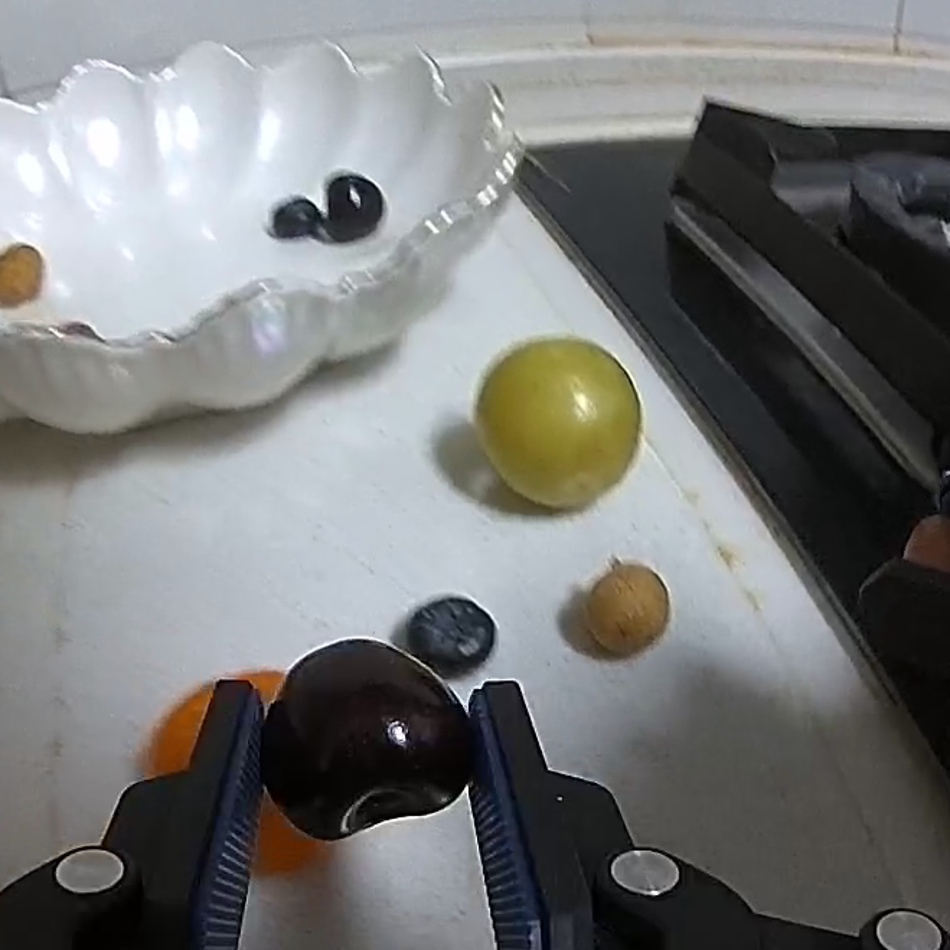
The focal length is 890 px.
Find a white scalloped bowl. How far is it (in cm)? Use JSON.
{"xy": [146, 368], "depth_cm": 23.5}
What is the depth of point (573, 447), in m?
0.232
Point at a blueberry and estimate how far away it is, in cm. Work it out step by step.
Pixel: (451, 630)
Opposite edges: (416, 609), (487, 660)
Apparent size = √((487 - 416)² + (660 - 609)²) = 87 px
True size ≈ 2.2 cm
Depth = focal length · true size / apparent size = 890 · 2.2 / 87 = 22.5 cm
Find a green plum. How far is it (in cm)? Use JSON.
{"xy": [560, 421], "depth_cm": 23.1}
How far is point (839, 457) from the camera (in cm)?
25.9
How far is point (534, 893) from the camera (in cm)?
7.9
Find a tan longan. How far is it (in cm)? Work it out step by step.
Pixel: (624, 609)
Opposite edges: (589, 647), (659, 576)
Apparent size = √((659 - 589)² + (647 - 576)²) = 100 px
True size ≈ 2.5 cm
Depth = focal length · true size / apparent size = 890 · 2.5 / 100 = 22.2 cm
